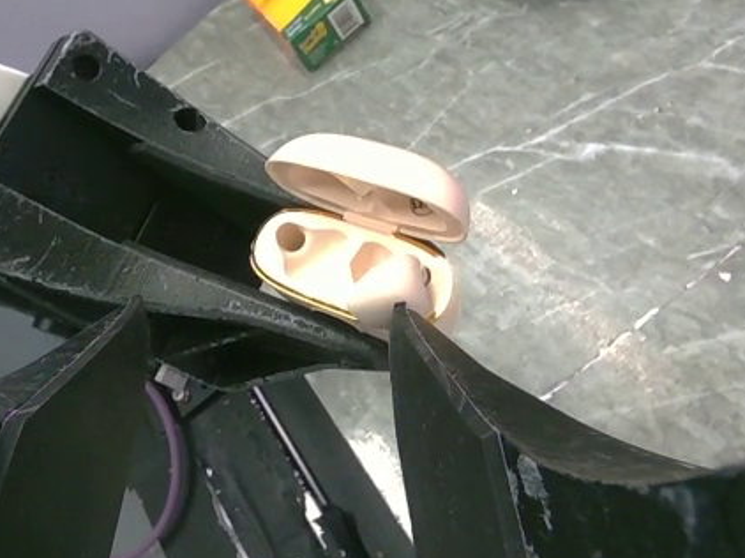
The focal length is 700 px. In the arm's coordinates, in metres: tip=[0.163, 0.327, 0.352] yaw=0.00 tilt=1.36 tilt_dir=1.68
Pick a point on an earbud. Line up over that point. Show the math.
Earbud: pixel (401, 279)
Going straight down, the gripper lands at: (334, 365)
Error right in the image ≈ 0.025 m
Error up in the image ≈ 0.013 m
Image right, in the arm's axes = (cos(yaw), sin(yaw)) = (cos(0.00), sin(0.00)) = (1.000, 0.000)
Image up, in the arm's axes = (-sin(yaw), cos(yaw)) = (0.000, 1.000)
Move = error right · image right + error up · image up = 0.025 · (1.000, 0.000) + 0.013 · (0.000, 1.000) = (0.025, 0.013) m
Goal = tip + move = (0.163, 0.327) + (0.025, 0.013) = (0.188, 0.340) m
Length of the move = √(0.025² + 0.013²) = 0.028 m
Lined up to begin with (within 0.02 m)? 0.028 ≥ 0.02, so no
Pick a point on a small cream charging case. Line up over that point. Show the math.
Small cream charging case: pixel (385, 200)
Going straight down, the gripper lands at: (334, 365)
Error right in the image ≈ 0.022 m
Error up in the image ≈ 0.034 m
Image right, in the arm's axes = (cos(yaw), sin(yaw)) = (cos(0.00), sin(0.00)) = (1.000, 0.000)
Image up, in the arm's axes = (-sin(yaw), cos(yaw)) = (0.000, 1.000)
Move = error right · image right + error up · image up = 0.022 · (1.000, 0.000) + 0.034 · (0.000, 1.000) = (0.022, 0.034) m
Goal = tip + move = (0.163, 0.327) + (0.022, 0.034) = (0.185, 0.361) m
Length of the move = √(0.022² + 0.034²) = 0.040 m
Lined up to begin with (within 0.02 m)? 0.040 ≥ 0.02, so no
